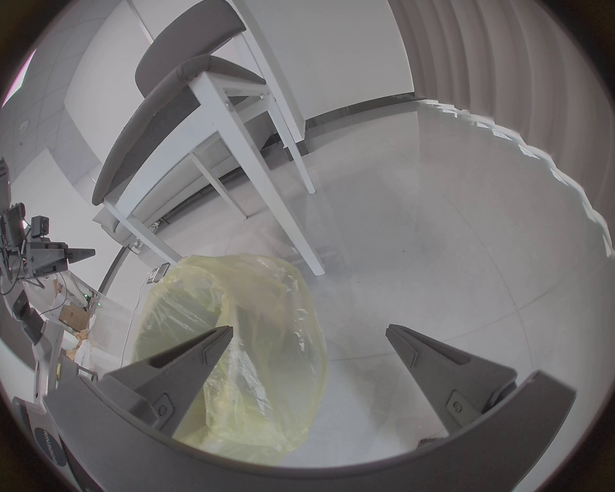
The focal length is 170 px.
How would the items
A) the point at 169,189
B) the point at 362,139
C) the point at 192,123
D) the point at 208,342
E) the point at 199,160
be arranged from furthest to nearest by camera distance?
the point at 169,189 > the point at 362,139 > the point at 199,160 > the point at 192,123 > the point at 208,342

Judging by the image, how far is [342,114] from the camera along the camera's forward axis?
130.6cm

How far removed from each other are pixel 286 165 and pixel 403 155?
2.203 ft

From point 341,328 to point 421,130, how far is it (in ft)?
3.45

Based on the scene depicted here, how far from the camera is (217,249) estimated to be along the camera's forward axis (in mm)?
685

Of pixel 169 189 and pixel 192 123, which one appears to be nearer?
pixel 192 123

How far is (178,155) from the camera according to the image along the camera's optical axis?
177 millimetres

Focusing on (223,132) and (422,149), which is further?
(422,149)

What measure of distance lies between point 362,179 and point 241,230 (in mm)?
536

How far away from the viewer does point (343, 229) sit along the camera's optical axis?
18.53 inches

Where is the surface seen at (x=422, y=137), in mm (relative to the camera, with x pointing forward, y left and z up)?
(636, -580, 545)

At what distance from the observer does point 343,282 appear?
0.37m

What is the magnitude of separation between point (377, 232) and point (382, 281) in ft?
0.46

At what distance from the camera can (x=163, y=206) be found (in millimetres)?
1133

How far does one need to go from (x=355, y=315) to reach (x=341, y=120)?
1614mm

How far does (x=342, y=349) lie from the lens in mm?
283

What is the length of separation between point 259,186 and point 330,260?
0.866ft

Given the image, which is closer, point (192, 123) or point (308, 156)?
point (192, 123)

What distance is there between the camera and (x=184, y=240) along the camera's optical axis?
36.90 inches

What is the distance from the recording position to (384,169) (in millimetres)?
578

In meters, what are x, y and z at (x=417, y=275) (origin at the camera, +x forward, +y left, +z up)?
(0.309, -0.232, -0.061)

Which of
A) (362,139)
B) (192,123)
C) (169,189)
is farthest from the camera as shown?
(169,189)

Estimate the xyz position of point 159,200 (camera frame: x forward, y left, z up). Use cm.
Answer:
(107.7, 124.7, 38.8)
